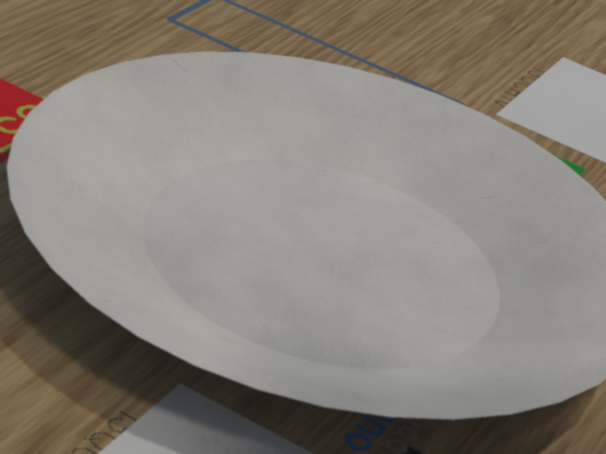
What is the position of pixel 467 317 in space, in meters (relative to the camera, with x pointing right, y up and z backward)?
(0.047, -0.026, -0.474)

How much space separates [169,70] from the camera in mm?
529

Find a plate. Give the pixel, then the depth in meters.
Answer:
[320, 233], 0.495 meters

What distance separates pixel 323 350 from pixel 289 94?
124 mm

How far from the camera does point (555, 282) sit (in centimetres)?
48.8

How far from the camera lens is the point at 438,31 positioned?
0.648 metres

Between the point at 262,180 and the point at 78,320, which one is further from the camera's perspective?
the point at 262,180

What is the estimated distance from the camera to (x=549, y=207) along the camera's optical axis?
51.6cm

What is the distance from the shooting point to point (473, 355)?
456 mm

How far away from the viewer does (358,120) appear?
542 mm

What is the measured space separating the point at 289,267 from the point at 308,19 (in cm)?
18.0

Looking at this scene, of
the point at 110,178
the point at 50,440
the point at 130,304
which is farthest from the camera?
the point at 110,178

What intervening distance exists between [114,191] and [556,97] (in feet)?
0.680

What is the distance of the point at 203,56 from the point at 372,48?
10.2 centimetres

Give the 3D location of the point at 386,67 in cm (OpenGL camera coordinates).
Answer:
(3.1, 5.8, -61.0)

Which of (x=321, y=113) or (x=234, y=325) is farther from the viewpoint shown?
(x=321, y=113)

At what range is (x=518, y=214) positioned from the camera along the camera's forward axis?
51.6 centimetres

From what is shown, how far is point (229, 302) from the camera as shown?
1.490 feet
